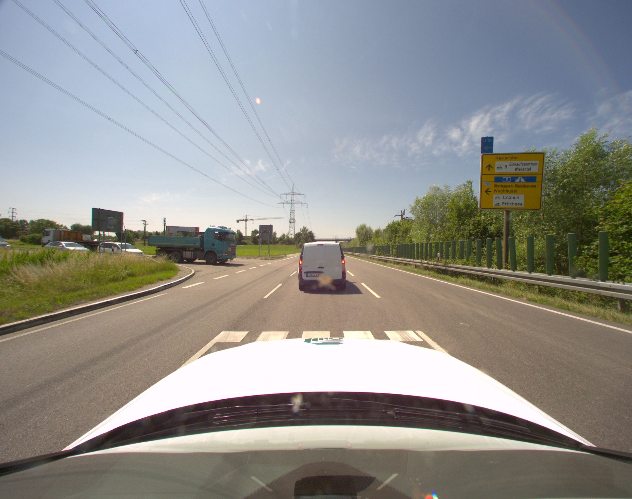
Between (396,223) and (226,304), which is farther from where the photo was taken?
(396,223)

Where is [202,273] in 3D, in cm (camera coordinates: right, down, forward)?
(-750, 159, 1497)

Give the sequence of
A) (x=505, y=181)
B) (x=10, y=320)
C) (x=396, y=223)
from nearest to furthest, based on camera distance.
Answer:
(x=10, y=320) → (x=505, y=181) → (x=396, y=223)

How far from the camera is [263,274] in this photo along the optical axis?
47.4 ft

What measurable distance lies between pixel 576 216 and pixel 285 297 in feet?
40.9

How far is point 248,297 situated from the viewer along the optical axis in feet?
24.3

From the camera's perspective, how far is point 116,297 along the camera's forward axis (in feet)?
23.5

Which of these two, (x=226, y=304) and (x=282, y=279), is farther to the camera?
(x=282, y=279)

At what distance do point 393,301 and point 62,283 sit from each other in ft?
35.1

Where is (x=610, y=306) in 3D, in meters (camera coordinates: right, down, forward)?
(6.86, 1.35, 5.58)

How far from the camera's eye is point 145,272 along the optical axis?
1210 centimetres

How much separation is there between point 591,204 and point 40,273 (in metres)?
20.1

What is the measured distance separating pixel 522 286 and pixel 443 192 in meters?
13.5

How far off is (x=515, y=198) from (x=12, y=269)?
787 inches

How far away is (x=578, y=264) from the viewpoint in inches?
244

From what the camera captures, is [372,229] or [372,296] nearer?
[372,296]

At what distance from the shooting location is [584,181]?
995cm

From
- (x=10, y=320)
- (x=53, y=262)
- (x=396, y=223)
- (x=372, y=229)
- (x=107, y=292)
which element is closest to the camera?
(x=10, y=320)

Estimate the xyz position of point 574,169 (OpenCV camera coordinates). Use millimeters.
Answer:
(10914, -3308, 10149)

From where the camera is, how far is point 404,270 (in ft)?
52.4

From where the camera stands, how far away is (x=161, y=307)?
6383mm

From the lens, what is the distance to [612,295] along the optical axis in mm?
5365

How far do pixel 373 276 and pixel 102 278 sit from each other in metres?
12.1
